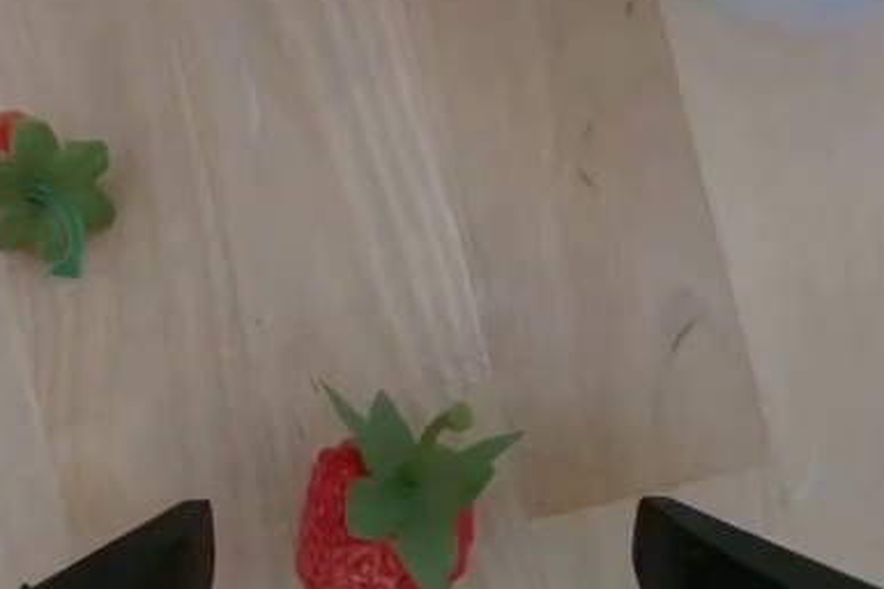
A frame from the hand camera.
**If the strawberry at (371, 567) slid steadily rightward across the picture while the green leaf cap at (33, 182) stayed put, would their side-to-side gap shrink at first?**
no

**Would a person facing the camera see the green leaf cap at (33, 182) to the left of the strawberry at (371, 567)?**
no

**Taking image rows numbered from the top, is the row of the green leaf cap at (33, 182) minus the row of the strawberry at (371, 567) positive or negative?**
negative

